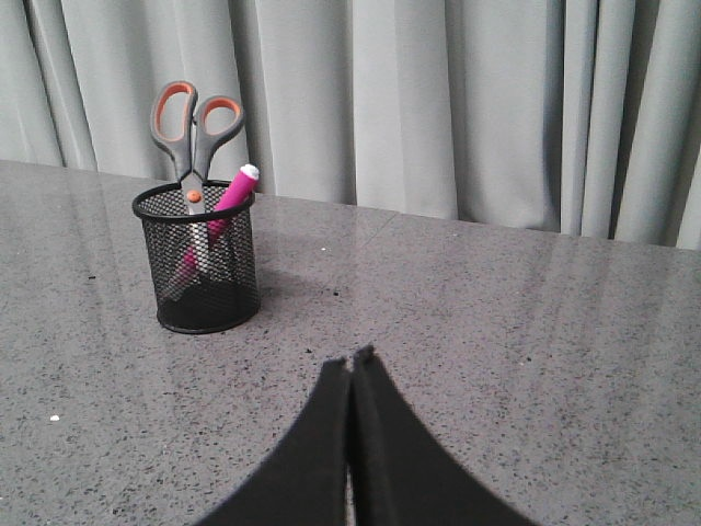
Query: how about pixel (306, 73), is it farther than 1.2 m from the camera
Result: no
Query: how about pixel (96, 167), is it farther than 0.63 m from the camera
Result: yes
Query: how about pixel (487, 279), is it farther than 0.37 m from the camera
Result: yes
Query: how about pixel (538, 293), is it farther than 1 m from the camera
Result: no
Query: how about pixel (456, 374), is it farther than 0.56 m from the camera
Result: no
Query: how about pixel (629, 504), is it farther than 0.2 m from the camera
Result: yes
